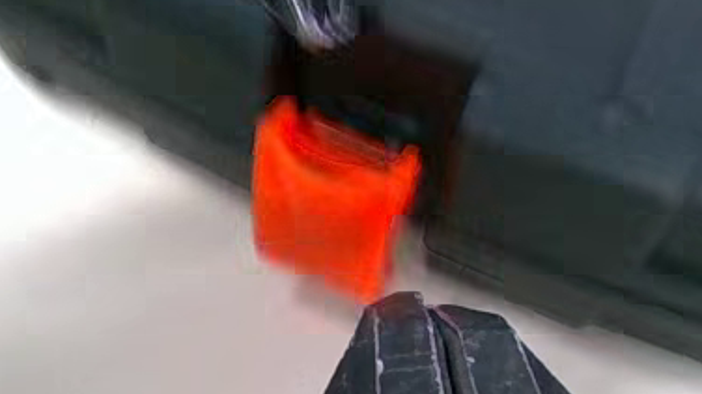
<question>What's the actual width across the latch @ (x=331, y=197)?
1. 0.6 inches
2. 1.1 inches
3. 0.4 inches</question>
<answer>2</answer>
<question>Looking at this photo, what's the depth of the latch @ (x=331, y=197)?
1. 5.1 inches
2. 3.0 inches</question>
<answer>1</answer>
